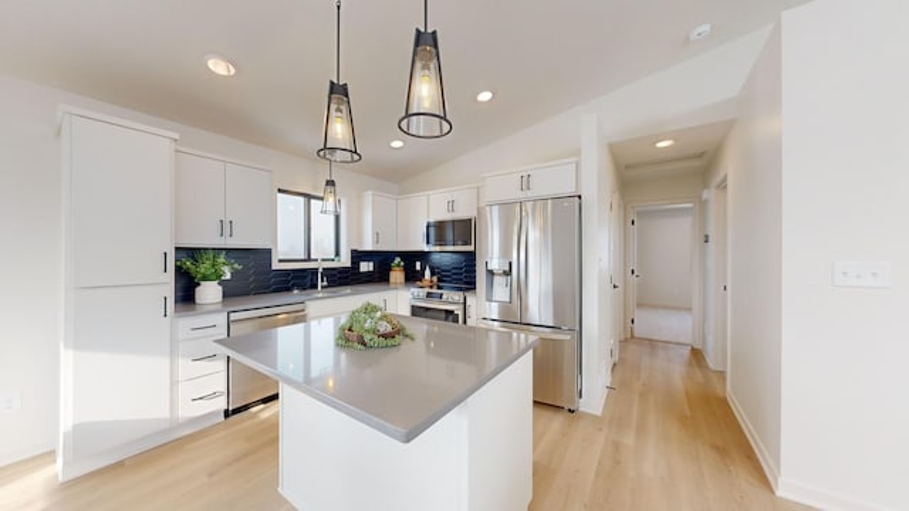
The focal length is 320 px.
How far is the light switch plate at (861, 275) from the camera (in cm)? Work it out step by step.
Opposite edges: (832, 273), (890, 275)
True size ≈ 29.0 cm
Apparent size = sqrt((890 - 832)^2 + (275 - 273)^2) = 58 px
Depth = focal length * true size / apparent size = 320 * 29.0 / 58 = 160.0 cm
